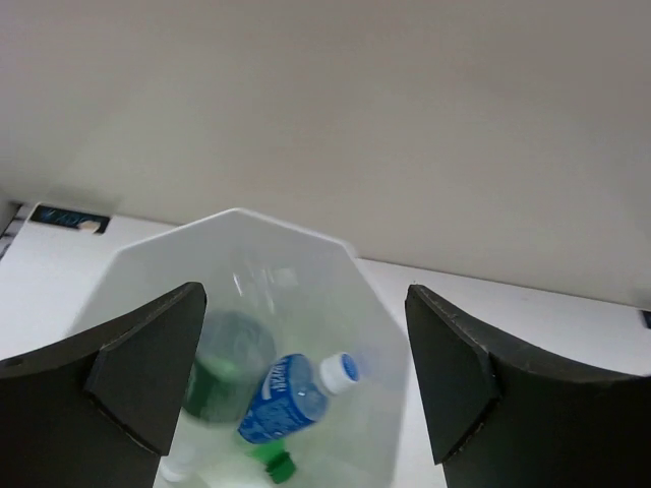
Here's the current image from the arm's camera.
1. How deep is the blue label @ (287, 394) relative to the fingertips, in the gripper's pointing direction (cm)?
3.5
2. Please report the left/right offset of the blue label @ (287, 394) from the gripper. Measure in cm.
2.1 left
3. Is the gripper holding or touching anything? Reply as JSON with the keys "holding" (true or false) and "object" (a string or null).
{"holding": false, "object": null}
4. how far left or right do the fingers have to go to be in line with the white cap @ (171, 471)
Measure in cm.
15.9 left
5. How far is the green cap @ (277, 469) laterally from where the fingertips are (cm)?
3.9 left
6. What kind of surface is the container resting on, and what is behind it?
It rests on a flat white surface with a plain pale wall behind it.
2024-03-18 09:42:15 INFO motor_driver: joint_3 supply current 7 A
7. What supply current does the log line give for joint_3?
7 A
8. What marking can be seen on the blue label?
White lettering
